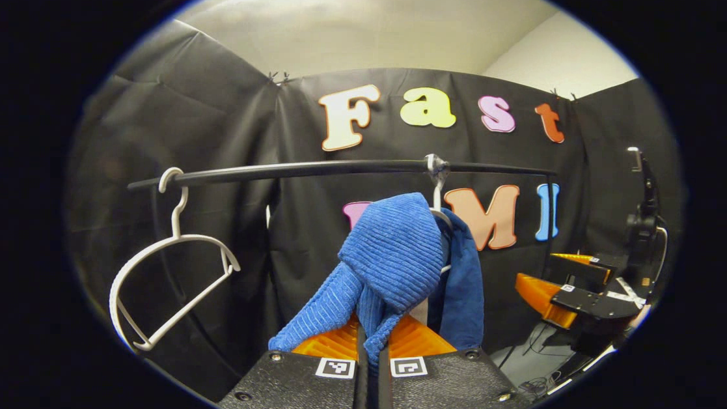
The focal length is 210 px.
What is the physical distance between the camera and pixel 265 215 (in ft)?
2.469

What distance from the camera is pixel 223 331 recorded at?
1.354 feet

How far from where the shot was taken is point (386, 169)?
253 mm

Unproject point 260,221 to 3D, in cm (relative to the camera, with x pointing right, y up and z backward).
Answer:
(-39.0, -7.2, -71.1)

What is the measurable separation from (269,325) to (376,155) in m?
0.887

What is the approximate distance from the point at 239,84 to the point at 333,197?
653 millimetres

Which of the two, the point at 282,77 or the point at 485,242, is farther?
the point at 282,77

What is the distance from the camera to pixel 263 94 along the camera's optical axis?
2.363 ft

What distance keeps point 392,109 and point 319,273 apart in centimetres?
79.4

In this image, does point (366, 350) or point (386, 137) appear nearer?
point (366, 350)

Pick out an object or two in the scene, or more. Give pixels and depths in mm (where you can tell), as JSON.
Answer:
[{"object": "blue garment", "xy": [391, 262], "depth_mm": 101}, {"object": "black rail", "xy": [320, 169], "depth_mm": 226}, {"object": "empty white hanger", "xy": [171, 262]}]

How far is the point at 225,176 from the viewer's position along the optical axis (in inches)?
7.56

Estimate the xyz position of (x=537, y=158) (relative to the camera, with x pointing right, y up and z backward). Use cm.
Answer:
(80.1, 24.9, -69.0)

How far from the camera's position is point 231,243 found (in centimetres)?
55.2

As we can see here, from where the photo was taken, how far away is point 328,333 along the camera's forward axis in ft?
0.297

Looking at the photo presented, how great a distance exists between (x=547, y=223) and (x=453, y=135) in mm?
613

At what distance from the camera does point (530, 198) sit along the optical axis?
674mm

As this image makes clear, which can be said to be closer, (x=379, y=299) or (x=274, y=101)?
(x=379, y=299)
